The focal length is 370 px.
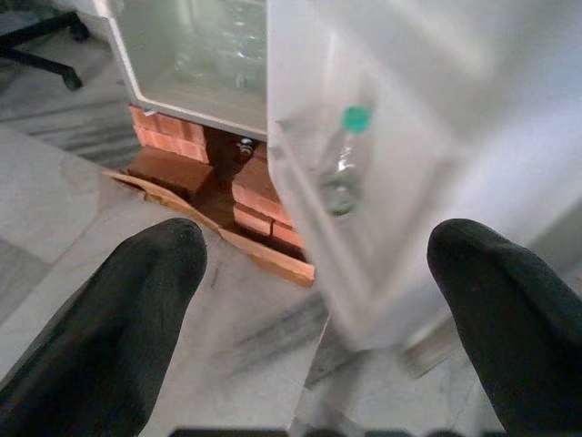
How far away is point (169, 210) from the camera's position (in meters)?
0.91

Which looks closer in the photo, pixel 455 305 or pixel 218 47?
pixel 455 305

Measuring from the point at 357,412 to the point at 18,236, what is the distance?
2.767ft

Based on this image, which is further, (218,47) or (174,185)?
(174,185)

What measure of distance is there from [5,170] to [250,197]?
0.70m

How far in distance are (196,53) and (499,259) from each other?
80.9cm

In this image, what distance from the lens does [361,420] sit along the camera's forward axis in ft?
2.22

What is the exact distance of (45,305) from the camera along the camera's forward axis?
77.3cm

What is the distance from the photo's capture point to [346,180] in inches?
19.15

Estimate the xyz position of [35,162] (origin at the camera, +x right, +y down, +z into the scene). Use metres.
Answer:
(-0.689, -0.144, 0.978)

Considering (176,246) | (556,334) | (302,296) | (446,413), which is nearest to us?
(556,334)

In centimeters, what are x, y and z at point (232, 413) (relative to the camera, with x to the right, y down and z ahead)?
(-11.5, 35.7, 67.1)

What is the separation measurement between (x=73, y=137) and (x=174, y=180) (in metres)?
0.39

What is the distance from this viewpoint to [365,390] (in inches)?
27.81

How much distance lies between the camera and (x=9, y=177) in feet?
3.11

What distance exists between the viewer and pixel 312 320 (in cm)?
78.0

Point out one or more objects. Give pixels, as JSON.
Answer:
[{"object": "green cap", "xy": [356, 119]}]

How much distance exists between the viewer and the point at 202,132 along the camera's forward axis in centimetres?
83.7
